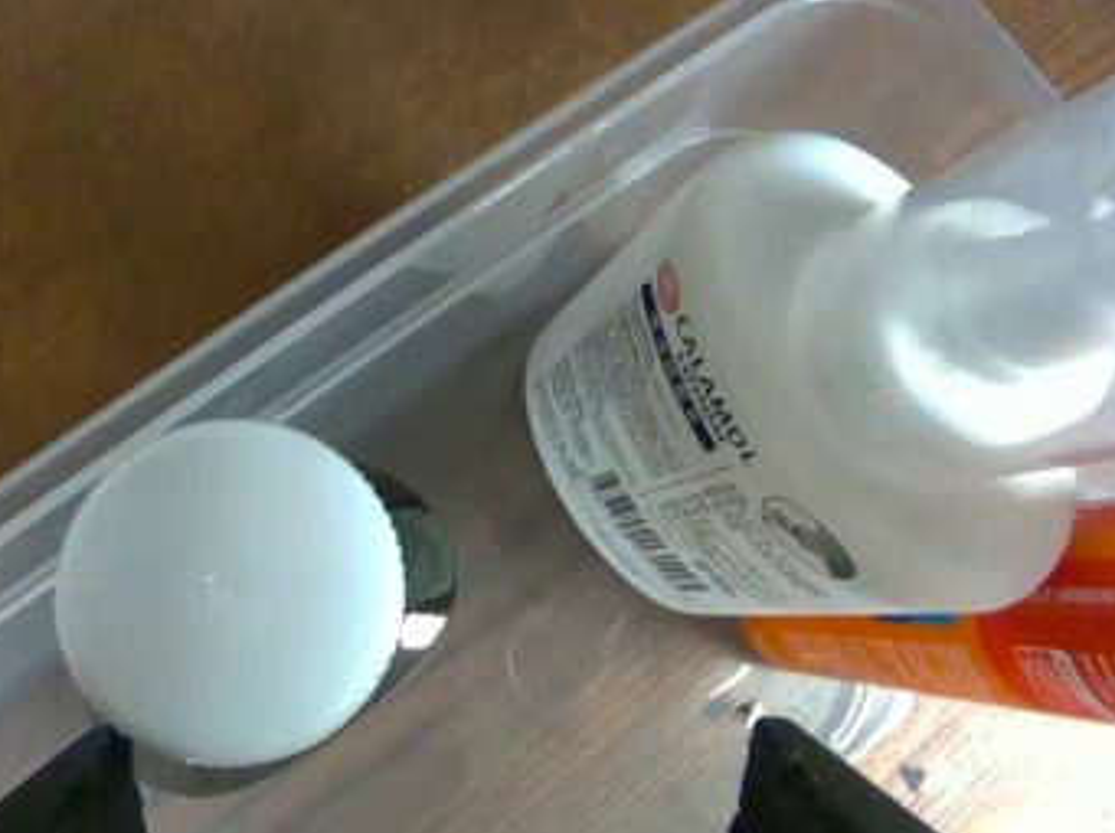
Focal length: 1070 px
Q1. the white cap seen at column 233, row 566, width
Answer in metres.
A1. 0.029 meters

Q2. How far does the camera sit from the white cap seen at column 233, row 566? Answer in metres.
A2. 0.090 meters

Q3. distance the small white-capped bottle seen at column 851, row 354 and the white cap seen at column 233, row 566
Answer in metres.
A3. 0.064 meters

